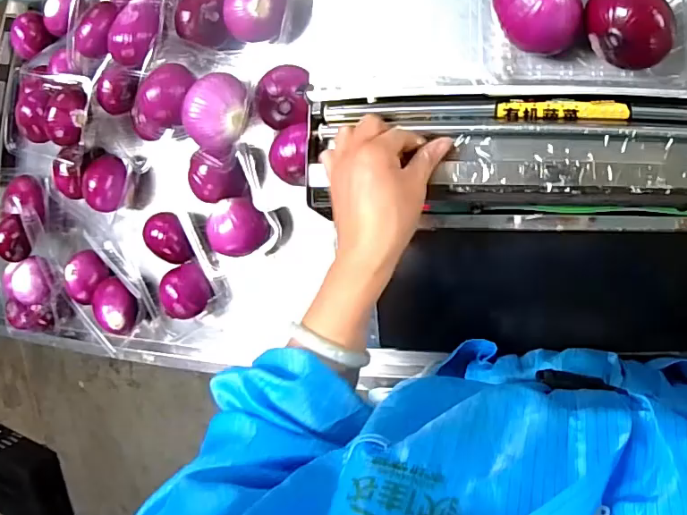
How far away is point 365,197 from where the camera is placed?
42.1cm

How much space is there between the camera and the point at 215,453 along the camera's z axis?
14.67 inches

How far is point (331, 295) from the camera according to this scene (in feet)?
1.40

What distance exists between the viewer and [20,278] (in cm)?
73.7

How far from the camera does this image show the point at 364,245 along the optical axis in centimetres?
41.9

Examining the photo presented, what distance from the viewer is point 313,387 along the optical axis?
15.60 inches

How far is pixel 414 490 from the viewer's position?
243mm

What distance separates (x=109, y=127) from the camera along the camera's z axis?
2.668 ft

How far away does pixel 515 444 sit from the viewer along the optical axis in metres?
0.26
